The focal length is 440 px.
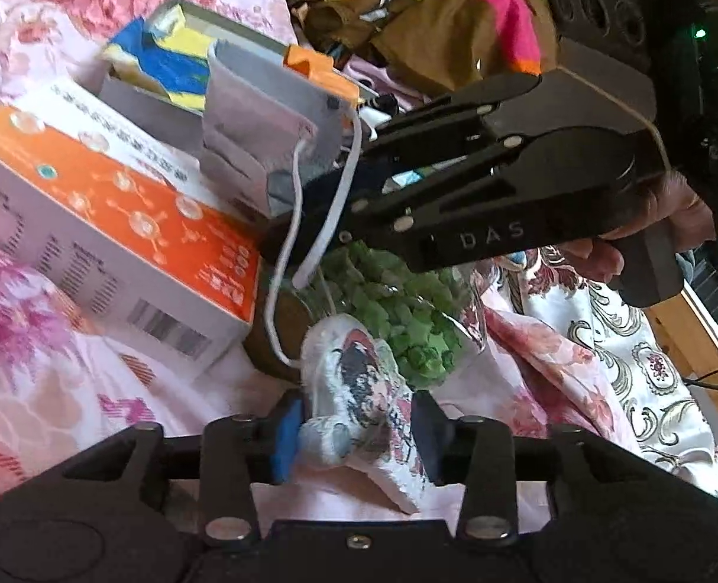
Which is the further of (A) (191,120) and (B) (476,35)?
(B) (476,35)

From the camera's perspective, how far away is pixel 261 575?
0.049m

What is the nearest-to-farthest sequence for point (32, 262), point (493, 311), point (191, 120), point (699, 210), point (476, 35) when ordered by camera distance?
1. point (32, 262)
2. point (699, 210)
3. point (191, 120)
4. point (493, 311)
5. point (476, 35)

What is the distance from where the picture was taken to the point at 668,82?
11.2 centimetres

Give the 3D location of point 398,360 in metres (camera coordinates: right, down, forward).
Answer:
(0.021, 0.036, 0.232)

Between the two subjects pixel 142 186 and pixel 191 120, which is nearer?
pixel 142 186

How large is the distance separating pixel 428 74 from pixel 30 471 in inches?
23.69

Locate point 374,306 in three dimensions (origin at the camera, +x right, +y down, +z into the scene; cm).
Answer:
(0.8, 0.8, 22.3)

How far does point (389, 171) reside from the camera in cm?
19.3

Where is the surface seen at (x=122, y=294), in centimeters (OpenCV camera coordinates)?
(-8.0, 0.1, 13.5)

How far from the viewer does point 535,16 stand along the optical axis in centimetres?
57.2

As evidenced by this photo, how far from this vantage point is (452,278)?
10.75 inches

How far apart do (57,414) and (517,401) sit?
0.945 ft

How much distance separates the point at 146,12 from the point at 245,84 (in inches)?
15.07

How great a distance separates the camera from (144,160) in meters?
0.161

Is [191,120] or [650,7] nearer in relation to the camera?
[650,7]

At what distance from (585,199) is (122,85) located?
24.7 cm

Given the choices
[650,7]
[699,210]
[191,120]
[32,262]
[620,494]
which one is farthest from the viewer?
[191,120]

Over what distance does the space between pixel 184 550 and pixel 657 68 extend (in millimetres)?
179

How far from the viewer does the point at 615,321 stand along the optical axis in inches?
18.18

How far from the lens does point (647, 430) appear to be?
412mm

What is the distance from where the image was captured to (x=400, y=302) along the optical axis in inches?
9.35

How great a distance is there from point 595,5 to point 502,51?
1.707 feet
